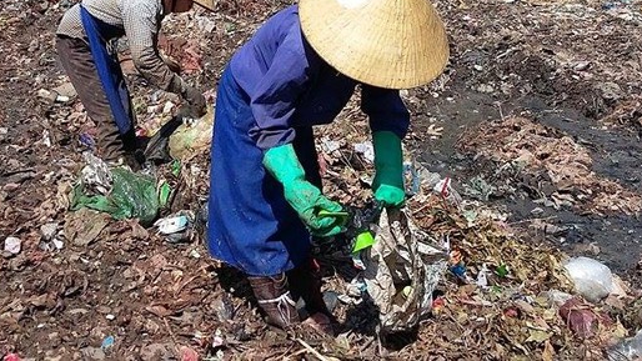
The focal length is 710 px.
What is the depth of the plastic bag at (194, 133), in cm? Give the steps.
Edges: (212, 106), (171, 157)
Actual size ≈ 33.4 cm
Apparent size = sqrt((212 - 171)^2 + (157 - 106)^2) = 65 px
Depth = focal length * actual size / apparent size = 710 * 33.4 / 65 = 364.8 cm
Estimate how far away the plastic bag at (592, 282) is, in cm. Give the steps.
Edges: (568, 278), (613, 278)
Actual size ≈ 18.1 cm
Apparent size = 613 - 568 = 45 px
Depth = focal length * actual size / apparent size = 710 * 18.1 / 45 = 285.6 cm
